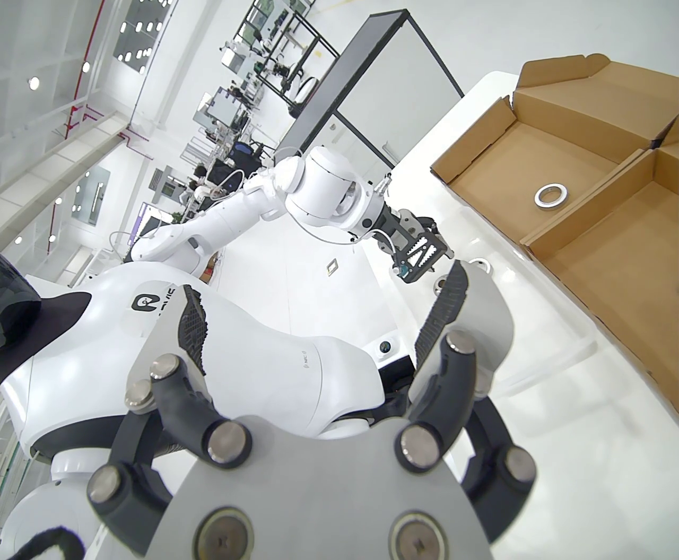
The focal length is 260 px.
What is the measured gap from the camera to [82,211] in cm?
504.4

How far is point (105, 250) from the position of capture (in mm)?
5060

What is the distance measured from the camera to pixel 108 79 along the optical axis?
14.235ft

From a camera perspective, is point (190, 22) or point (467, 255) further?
point (190, 22)

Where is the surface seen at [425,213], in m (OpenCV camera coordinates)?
(0.267, -0.147, 0.670)

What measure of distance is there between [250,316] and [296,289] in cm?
206.6

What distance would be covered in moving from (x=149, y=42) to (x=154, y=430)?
6276mm

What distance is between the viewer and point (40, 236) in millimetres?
4400

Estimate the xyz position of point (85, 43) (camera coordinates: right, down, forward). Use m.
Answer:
(-3.933, -3.724, 3.785)

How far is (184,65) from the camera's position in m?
4.13

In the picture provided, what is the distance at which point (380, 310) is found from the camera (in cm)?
155.6

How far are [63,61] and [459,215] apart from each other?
6.26 meters

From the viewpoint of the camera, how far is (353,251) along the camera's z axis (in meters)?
2.06

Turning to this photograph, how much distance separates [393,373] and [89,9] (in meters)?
6.37

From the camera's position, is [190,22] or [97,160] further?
[97,160]

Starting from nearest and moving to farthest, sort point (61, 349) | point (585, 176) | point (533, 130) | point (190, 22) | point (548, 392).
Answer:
point (61, 349), point (548, 392), point (585, 176), point (533, 130), point (190, 22)

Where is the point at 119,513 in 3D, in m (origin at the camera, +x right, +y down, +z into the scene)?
(-0.043, 0.052, 0.049)

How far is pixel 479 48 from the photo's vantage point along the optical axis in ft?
5.61

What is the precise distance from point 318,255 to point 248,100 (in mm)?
3086

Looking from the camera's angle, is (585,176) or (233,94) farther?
(233,94)

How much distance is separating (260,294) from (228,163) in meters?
1.66

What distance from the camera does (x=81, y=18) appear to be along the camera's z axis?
11.221 ft

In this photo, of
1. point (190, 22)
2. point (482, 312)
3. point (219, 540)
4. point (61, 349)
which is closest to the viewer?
point (219, 540)
